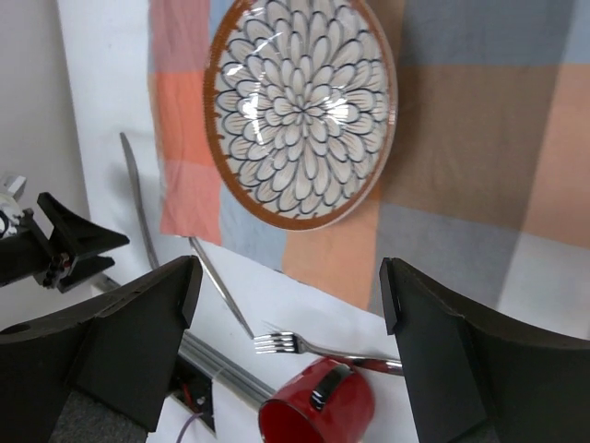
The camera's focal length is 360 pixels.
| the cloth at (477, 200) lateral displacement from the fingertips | 126 mm right. |
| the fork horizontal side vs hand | Left. |
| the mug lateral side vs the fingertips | Right. |
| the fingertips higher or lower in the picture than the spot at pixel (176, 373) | Higher. |
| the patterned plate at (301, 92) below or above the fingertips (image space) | Above. |
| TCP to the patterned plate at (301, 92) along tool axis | 208 mm. |
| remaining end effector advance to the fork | 85 mm. |
